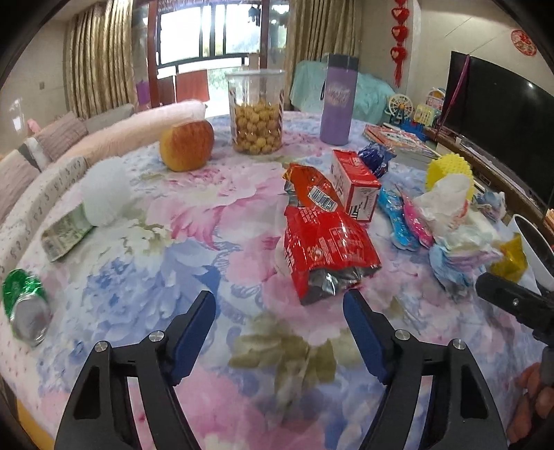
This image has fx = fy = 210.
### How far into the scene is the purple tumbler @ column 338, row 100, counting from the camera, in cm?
32.2

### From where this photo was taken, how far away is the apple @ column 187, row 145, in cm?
25.8

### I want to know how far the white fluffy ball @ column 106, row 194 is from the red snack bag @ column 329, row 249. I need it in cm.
25.5

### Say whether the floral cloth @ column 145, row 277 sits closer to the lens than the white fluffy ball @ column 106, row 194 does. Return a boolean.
True

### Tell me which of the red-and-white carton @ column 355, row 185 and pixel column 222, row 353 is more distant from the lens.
red-and-white carton @ column 355, row 185

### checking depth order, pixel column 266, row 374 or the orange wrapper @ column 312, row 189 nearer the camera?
pixel column 266, row 374

